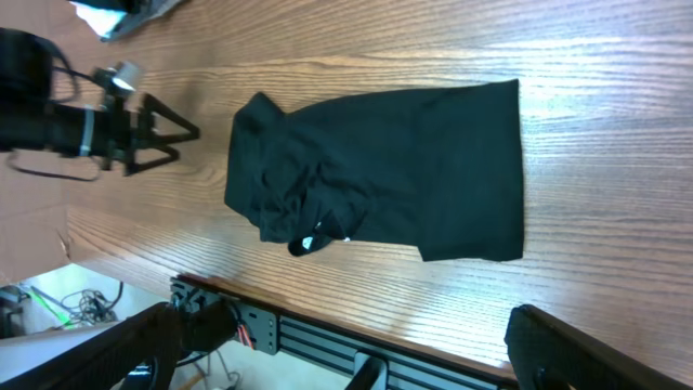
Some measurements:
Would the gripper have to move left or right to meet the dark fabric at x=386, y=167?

right

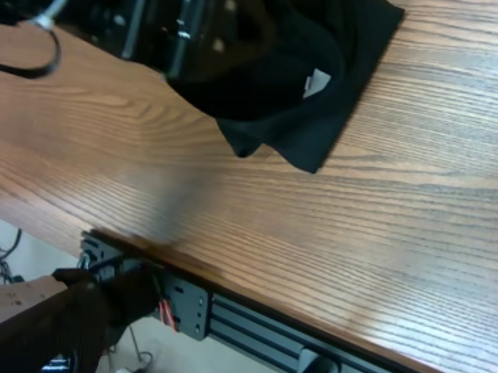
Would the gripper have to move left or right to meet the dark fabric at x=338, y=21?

right

